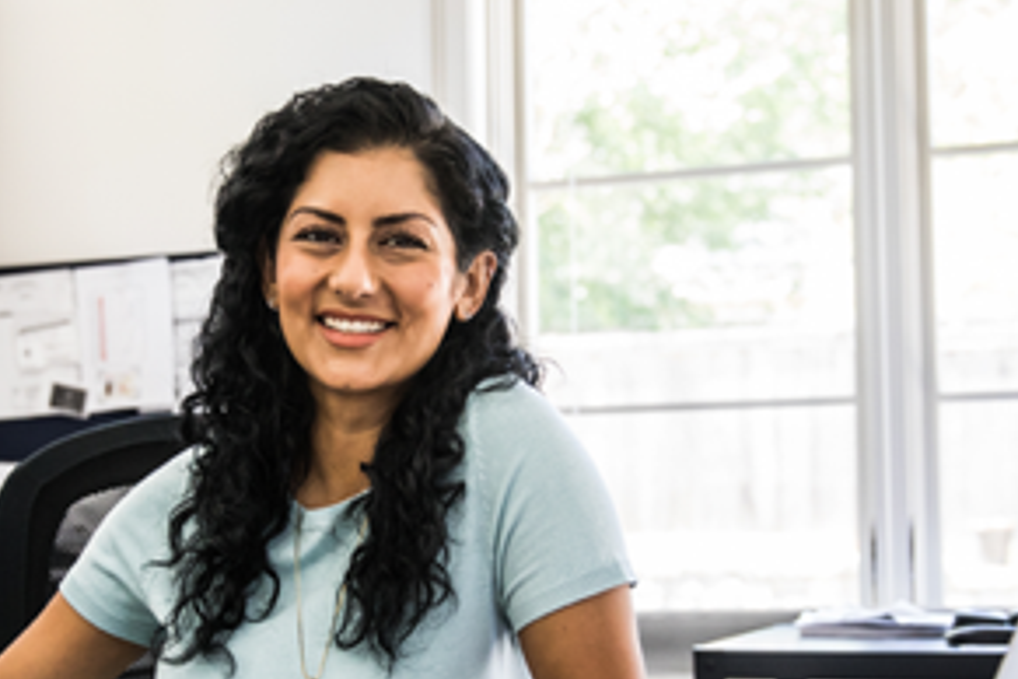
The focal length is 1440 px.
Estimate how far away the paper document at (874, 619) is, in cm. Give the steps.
Endpoints: (795, 622), (952, 621)
True size ≈ 25.5 cm
Size in the image = √((952 − 795)² + (622 − 621)²) = 157 px
Depth = focal length × true size ÷ size in the image = 1440 × 25.5 ÷ 157 = 233.9 cm
